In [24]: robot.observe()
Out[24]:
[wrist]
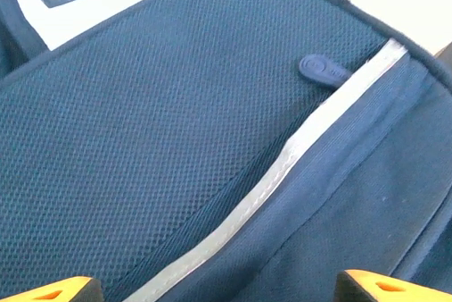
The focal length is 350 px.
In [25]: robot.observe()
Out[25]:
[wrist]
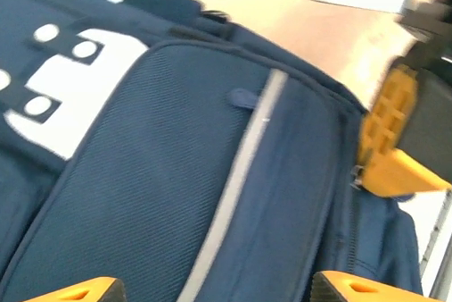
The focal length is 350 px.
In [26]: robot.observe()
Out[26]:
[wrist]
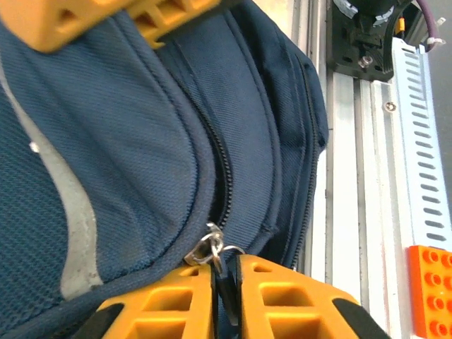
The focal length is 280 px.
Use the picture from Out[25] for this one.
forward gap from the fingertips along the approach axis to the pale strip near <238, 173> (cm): 12
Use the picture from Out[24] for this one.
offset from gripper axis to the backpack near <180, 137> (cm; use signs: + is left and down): [2, -2]
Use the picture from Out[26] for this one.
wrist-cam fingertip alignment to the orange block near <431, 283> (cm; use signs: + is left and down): [-15, 10]
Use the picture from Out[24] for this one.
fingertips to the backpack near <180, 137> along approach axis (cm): 7
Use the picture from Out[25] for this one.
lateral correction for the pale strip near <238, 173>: right
